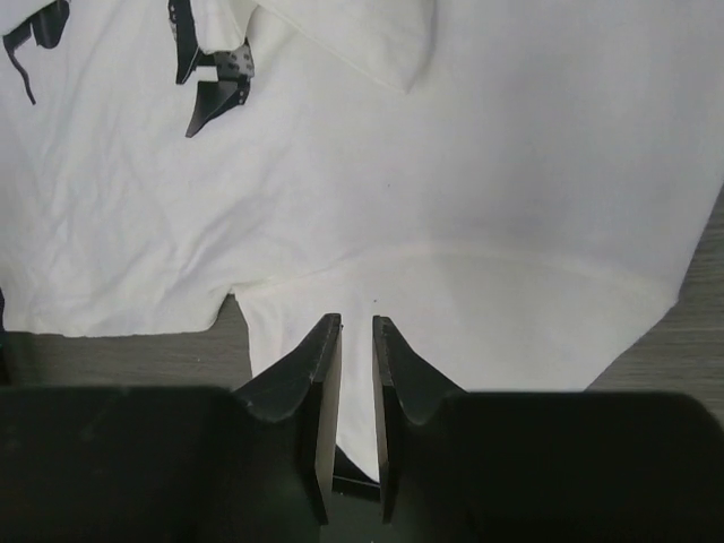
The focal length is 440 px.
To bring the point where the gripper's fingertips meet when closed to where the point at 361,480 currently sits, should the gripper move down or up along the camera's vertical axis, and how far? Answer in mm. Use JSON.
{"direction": "down", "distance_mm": 118}

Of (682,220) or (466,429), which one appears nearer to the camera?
(466,429)

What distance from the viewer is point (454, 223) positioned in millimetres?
206

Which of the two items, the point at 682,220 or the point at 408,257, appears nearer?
the point at 682,220

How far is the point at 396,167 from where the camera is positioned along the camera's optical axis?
0.695ft

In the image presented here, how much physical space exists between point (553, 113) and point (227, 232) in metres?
0.199

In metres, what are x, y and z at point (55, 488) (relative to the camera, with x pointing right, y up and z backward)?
(-0.021, -0.015, -0.031)

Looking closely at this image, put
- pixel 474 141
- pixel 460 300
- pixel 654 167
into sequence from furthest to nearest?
pixel 460 300, pixel 474 141, pixel 654 167

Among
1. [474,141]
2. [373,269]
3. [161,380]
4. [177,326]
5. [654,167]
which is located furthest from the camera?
[161,380]

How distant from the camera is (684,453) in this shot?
3.2 cm

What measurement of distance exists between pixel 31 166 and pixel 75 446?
466mm

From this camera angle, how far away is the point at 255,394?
0.259 ft

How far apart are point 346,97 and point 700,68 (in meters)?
0.139

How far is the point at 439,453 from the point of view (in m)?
0.042

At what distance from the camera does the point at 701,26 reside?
5.62 inches

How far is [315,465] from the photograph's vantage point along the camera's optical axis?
7.3 centimetres

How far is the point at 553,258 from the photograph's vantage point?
188 mm

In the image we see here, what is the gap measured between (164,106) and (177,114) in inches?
0.48

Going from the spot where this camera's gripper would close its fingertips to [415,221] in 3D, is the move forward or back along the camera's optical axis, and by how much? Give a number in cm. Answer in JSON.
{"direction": "forward", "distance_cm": 6.6}

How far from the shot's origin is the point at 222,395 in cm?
3.7

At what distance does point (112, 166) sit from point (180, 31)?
4.94 inches

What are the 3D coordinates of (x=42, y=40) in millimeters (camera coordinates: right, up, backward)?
(-240, 172, -328)

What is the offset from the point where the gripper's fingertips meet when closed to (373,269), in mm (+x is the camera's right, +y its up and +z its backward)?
(8, 19, -86)

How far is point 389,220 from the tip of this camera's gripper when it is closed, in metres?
0.086

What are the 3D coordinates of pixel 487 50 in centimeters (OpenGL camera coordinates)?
(5.0, 8.9, -17.7)

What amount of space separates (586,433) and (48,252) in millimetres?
508

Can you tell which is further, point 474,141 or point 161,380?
point 161,380
